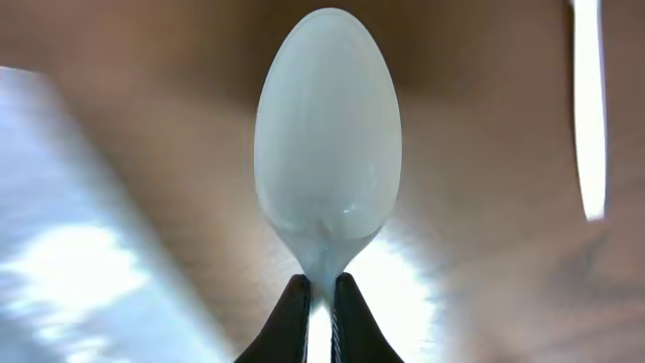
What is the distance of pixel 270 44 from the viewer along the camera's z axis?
13.8 cm

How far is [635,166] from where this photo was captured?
142 mm

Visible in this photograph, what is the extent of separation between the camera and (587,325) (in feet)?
0.548

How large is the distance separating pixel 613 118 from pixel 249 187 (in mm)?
162

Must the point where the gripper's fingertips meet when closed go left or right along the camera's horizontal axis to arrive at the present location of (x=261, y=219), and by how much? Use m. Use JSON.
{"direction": "left", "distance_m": 0.028}

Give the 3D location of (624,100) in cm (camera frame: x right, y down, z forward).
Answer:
(12.7, -3.3, 13.5)

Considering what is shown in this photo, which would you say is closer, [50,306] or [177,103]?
[177,103]

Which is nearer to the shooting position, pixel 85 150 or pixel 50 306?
pixel 85 150

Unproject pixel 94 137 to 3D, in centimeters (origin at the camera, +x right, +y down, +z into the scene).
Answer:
(-10.7, -2.0, 15.5)

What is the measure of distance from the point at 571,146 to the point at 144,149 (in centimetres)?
19.4

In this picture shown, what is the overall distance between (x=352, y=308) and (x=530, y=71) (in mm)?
124

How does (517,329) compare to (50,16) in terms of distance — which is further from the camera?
(517,329)

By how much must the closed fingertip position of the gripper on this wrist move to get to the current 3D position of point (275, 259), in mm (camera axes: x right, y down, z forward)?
(-22, 6, 72)

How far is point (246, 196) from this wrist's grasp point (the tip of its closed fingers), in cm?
7.7

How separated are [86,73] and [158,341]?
14.4 centimetres

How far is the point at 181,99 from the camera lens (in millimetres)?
147

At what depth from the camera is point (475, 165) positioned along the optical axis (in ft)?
0.482

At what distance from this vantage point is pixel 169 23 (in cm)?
13.8

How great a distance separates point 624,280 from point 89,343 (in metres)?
0.286

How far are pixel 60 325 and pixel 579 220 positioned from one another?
27.7cm

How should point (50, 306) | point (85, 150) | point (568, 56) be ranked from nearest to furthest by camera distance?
point (568, 56)
point (85, 150)
point (50, 306)

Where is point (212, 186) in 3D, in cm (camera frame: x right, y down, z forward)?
(-5.2, 0.3, 15.8)

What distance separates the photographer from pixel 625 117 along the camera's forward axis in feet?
0.449

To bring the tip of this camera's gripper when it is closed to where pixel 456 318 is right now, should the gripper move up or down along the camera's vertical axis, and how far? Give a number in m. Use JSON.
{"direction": "down", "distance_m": 0.038}

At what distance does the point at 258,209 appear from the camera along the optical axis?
0.159m

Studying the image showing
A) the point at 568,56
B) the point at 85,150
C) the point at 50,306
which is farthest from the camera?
the point at 50,306

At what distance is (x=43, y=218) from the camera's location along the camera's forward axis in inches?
6.48
